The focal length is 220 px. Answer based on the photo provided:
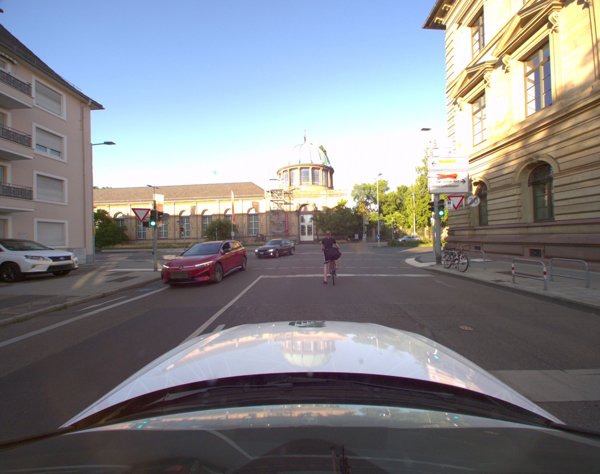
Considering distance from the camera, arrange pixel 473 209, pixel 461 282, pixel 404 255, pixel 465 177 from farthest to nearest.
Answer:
pixel 404 255 → pixel 473 209 → pixel 465 177 → pixel 461 282

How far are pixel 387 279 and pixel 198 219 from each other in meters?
46.5

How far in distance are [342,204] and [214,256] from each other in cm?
3448

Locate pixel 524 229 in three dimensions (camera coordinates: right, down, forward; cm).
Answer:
(998, -30, 1015)

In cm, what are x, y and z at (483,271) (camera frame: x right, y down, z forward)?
(669, 133, 838)

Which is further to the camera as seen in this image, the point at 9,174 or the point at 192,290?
the point at 9,174

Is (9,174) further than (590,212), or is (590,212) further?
(9,174)

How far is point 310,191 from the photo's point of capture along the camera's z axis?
148 feet

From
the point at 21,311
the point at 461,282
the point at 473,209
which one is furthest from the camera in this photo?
the point at 473,209

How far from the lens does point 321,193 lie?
44.8 metres

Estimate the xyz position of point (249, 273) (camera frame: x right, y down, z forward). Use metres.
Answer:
(-2.42, 1.67, 9.89)

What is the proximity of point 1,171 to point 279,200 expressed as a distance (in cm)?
3399

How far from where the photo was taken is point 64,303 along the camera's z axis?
5.93 meters

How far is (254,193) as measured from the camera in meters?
47.9

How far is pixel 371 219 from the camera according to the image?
4922cm

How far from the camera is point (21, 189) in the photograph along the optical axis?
12.0m

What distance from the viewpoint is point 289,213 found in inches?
1772

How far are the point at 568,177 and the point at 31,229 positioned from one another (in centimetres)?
2512

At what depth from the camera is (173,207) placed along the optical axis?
155ft

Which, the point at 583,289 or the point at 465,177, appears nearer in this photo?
the point at 583,289

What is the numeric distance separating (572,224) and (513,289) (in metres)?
4.88

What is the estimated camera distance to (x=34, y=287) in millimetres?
7701

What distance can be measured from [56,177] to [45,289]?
10.5m
